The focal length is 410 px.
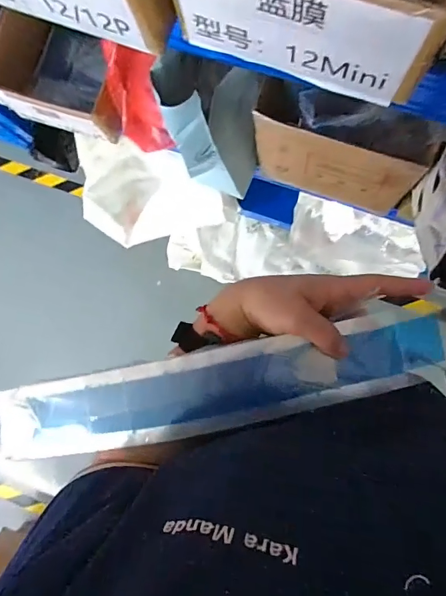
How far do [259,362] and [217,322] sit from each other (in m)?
0.052

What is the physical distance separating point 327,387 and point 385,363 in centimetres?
5.3

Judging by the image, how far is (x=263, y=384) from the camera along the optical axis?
35.0 centimetres

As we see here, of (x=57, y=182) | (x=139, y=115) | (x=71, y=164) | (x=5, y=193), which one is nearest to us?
(x=139, y=115)

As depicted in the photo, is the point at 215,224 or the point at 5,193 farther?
the point at 5,193

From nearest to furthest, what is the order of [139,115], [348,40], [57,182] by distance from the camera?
[348,40], [139,115], [57,182]

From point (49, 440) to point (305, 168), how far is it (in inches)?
19.86

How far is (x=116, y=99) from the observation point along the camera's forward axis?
69.8cm

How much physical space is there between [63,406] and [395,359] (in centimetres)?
29.4

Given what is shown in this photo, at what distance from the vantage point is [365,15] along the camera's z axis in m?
0.294

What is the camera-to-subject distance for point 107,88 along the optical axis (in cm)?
68.9

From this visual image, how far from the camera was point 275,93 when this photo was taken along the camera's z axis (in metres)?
0.528

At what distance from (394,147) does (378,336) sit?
321mm

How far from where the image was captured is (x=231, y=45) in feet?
1.249

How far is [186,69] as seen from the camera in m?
0.601

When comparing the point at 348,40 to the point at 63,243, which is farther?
the point at 63,243

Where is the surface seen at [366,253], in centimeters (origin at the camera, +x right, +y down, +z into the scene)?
(36.9, -11.4, 106.8)

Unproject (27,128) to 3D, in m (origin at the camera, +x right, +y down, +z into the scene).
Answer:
(-0.563, -0.485, 1.204)

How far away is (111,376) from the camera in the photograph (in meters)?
0.360

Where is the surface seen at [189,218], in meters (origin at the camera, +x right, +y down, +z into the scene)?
(-0.106, -0.248, 1.306)

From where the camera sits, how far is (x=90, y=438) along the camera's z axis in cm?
36.2

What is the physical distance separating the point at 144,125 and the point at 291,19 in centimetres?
49.8
